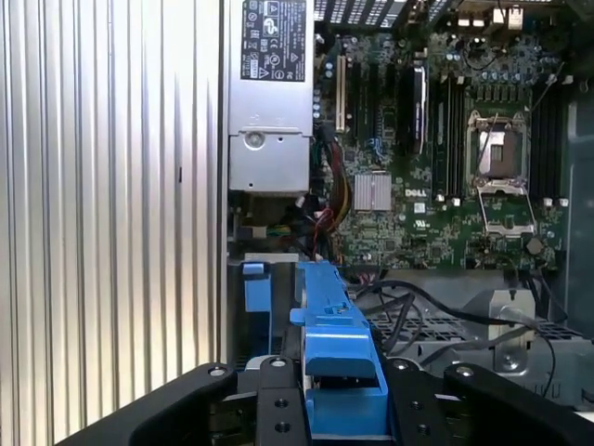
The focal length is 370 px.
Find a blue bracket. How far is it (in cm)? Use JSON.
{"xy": [339, 347], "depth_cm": 10.0}
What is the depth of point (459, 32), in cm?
44.0
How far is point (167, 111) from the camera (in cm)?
44.5
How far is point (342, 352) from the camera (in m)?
0.10
